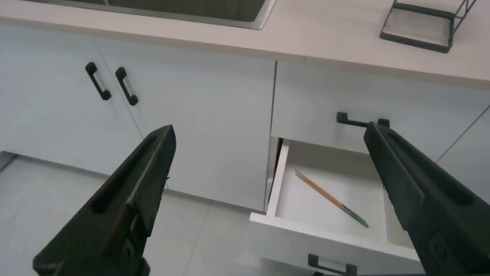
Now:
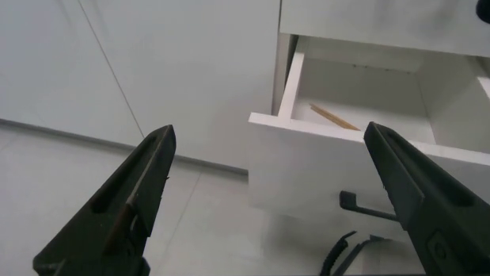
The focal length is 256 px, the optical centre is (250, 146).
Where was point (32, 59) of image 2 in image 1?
[82, 131]
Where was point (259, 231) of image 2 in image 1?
[256, 256]
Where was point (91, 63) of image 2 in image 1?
[129, 139]
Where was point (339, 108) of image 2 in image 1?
[317, 173]
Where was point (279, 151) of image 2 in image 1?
[269, 233]
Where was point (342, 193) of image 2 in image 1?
[309, 255]
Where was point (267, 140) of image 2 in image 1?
[261, 228]
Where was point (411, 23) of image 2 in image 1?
[357, 144]
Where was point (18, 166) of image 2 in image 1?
[59, 200]
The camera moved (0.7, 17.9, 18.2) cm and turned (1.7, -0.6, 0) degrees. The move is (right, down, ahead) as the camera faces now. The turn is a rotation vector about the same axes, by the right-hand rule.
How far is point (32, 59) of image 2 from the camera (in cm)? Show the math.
Same point in image 1: (82, 131)
Lens distortion: small
Without the rotation = (82, 131) rotated by (-1.7, 0.6, 0) degrees = (86, 139)
Disparity in y = 139 − 59 = 80 px
Pixels from centre = 139 − 146 = -7 px
Depth = (focal length × move down − pixels from centre × move ahead) ÷ disparity = (256 × 17.9 − (-7) × 18.2) ÷ 80 = (4582.4 − (-127.4)) ÷ 80 = 4709.8 ÷ 80 = 58.9 cm
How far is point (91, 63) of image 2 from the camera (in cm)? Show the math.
Same point in image 1: (129, 139)
Lens distortion: small
Without the rotation = (129, 139) rotated by (-1.7, 0.6, 0) degrees = (132, 147)
Disparity in y = 147 − 63 = 84 px
Pixels from centre = 147 − 146 = 1 px
Depth = (focal length × move down − pixels from centre × move ahead) ÷ disparity = (256 × 17.9 − 1 × 18.2) ÷ 84 = (4582.4 − 18.2) ÷ 84 = 4564.2 ÷ 84 = 54.3 cm
